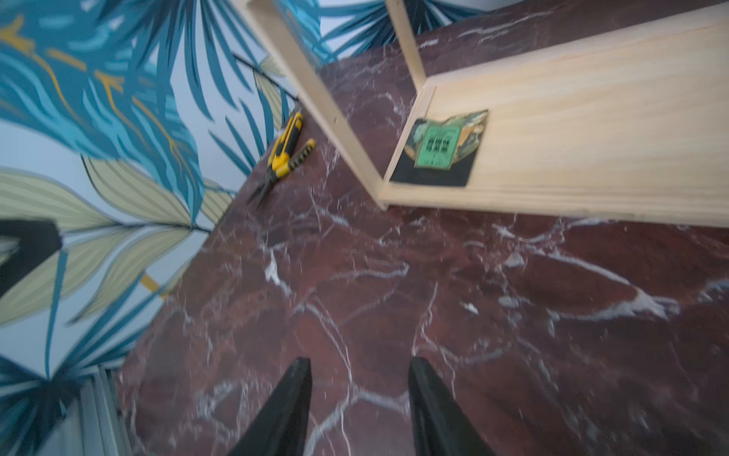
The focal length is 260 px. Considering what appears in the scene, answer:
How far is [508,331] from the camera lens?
18.4 cm

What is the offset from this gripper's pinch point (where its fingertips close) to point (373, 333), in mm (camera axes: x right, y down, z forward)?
(13, 41, 138)

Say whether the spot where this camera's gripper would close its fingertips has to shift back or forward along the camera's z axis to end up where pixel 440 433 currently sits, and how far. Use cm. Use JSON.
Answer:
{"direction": "back", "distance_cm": 3.2}

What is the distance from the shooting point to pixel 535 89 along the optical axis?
24.9 cm

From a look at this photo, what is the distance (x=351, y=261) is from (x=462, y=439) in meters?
0.229

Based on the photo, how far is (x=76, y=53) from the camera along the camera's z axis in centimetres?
37.5

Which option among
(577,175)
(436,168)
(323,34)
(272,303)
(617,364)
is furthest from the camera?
(323,34)

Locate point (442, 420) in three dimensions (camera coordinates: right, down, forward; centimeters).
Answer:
(2.2, 4.7, 6.6)

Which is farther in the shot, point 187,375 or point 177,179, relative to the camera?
point 177,179

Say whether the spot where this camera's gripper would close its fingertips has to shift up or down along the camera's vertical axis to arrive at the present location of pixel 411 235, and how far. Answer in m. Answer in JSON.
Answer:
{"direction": "up", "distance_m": 0.040}

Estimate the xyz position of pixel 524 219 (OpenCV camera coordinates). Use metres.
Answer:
(0.140, -0.004, 0.215)

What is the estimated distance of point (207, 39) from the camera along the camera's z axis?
498mm

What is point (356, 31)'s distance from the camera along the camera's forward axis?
1.778 feet

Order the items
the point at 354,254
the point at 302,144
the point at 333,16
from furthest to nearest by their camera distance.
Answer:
the point at 333,16 → the point at 302,144 → the point at 354,254

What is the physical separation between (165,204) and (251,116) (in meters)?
0.253

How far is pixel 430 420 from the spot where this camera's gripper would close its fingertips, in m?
0.031

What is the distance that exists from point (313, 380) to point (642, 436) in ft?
0.723

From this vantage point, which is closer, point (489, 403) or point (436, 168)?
point (489, 403)

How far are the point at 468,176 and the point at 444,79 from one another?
0.155 meters

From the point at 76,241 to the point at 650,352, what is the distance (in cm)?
66.6

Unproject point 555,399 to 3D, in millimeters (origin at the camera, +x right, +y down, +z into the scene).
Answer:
(121, 99, 156)

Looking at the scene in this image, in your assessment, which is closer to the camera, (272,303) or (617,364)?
(617,364)

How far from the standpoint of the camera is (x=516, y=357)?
174mm

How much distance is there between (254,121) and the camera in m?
0.594

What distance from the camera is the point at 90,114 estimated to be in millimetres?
394

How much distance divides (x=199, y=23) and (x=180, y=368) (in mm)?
557

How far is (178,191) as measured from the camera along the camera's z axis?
498 mm
